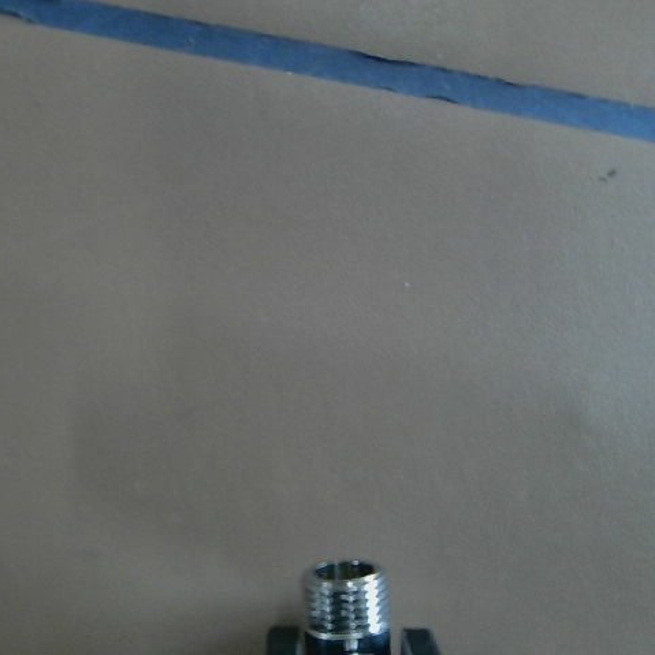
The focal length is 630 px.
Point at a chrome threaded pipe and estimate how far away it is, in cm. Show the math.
Location: (343, 590)
Endpoints: (306, 607), (387, 607)
Apparent span = 387 - 306 = 81 px
Physical span: about 2.0 cm
Depth = focal length * physical span / apparent span = 630 * 2.0 / 81 = 15.6 cm
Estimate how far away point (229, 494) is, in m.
0.18
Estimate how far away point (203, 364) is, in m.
0.18
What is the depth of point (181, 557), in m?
0.18
